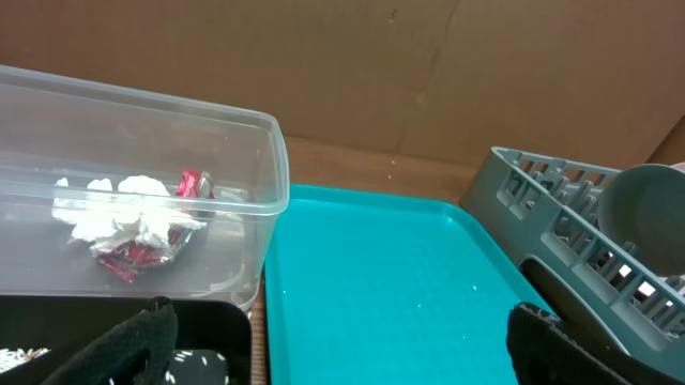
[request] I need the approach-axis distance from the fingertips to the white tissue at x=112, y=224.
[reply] The gripper's remaining advance to be level with the white tissue at x=112, y=224 is 11.7 centimeters.
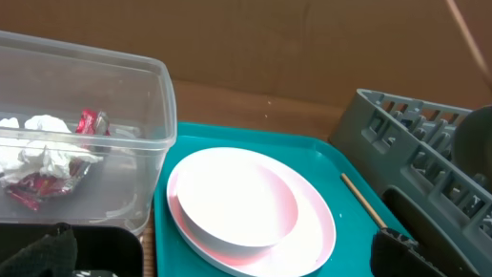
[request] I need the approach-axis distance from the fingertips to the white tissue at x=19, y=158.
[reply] The gripper's remaining advance to be level with the white tissue at x=19, y=158 is 11.6 centimeters.
